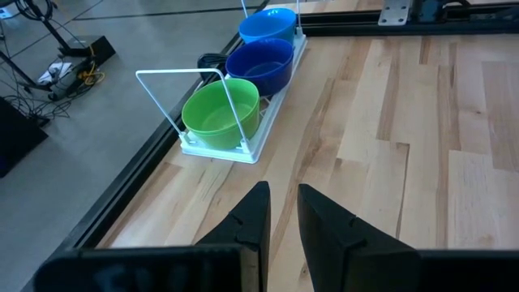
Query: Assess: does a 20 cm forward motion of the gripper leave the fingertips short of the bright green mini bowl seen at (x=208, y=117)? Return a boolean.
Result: True
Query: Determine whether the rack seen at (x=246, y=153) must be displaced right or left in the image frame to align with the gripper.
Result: right
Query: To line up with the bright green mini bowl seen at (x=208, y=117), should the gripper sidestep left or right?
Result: left
